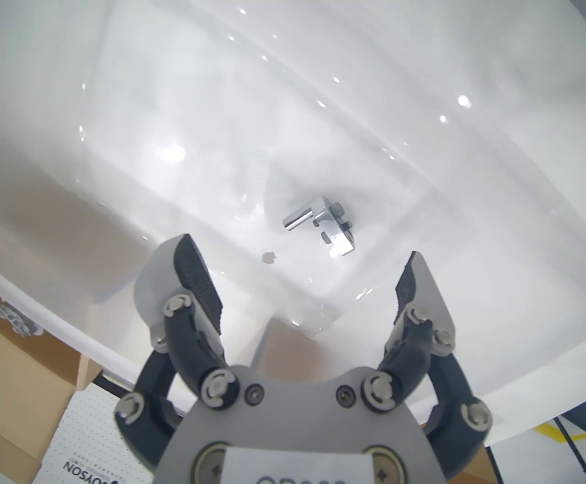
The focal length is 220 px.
Question: How far do you reckon the white tray at pixel (138, 138) is from the tiny chip at pixel (268, 257)?
A: 79 millimetres
B: 129 millimetres
C: 212 millimetres
Answer: B

Question: Estimate depth: the surface at (284, 156).
A: 143 millimetres
B: 298 millimetres
C: 621 millimetres
Answer: A

Question: What depth would a depth sensor at the camera report for the shiny metal bracket at pixel (321, 222)?
A: 656 millimetres
B: 140 millimetres
C: 393 millimetres
D: 235 millimetres
Answer: B

Question: Find which of the tiny chip at pixel (268, 257) and the surface at (188, 134) lies farther from the camera.
A: the surface at (188, 134)
B: the tiny chip at pixel (268, 257)
Answer: B

Question: How far from the camera would you say the white tray at pixel (138, 138) is?
A: 152 millimetres
B: 265 millimetres
Answer: A

